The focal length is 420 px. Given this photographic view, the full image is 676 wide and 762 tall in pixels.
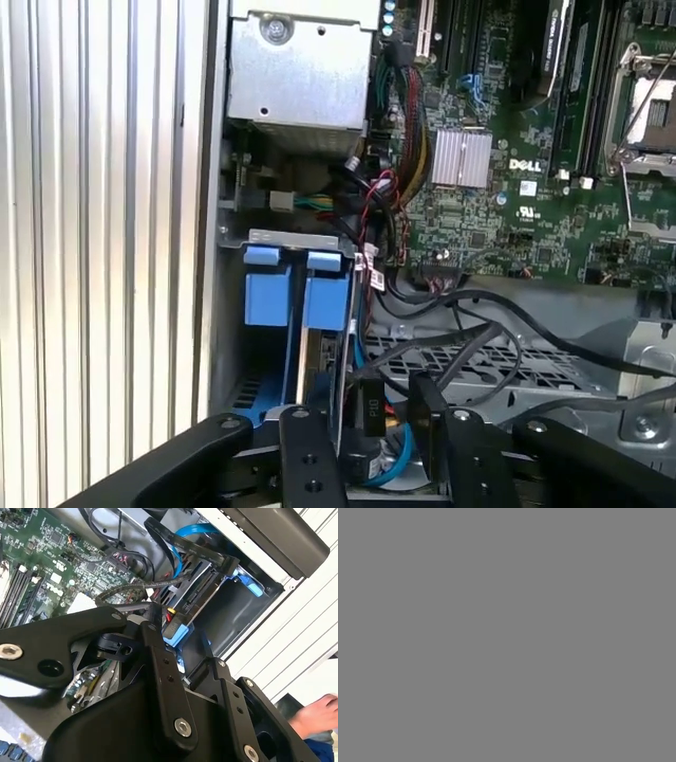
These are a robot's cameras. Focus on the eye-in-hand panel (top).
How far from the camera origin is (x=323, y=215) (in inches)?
11.62

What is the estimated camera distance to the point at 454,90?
32.6cm

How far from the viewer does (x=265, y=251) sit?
20.5 centimetres

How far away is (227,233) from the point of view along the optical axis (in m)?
0.21

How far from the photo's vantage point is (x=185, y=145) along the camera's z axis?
354 mm

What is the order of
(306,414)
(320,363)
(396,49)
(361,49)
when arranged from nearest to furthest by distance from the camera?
(306,414), (361,49), (320,363), (396,49)

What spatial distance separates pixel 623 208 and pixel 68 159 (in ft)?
1.53

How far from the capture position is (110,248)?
0.36m

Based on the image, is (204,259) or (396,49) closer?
(204,259)

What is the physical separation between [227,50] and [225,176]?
5.6cm

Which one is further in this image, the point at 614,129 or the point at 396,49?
the point at 614,129

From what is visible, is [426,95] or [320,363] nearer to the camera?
[320,363]

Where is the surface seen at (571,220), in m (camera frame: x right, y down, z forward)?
(0.194, -0.033, 0.344)

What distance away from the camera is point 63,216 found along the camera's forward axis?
0.36 m

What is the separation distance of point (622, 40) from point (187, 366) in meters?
0.45

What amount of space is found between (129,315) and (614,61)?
1.479ft

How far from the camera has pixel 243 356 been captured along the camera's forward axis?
30.3cm

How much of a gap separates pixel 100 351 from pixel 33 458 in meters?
0.12

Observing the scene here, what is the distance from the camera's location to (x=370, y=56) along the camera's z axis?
0.19 meters

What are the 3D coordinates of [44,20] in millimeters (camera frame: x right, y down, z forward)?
(-236, -193, 335)

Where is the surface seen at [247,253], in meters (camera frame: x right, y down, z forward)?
(-0.043, -0.003, 0.203)

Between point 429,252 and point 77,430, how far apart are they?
357 mm

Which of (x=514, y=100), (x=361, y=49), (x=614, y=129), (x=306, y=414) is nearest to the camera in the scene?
(x=306, y=414)
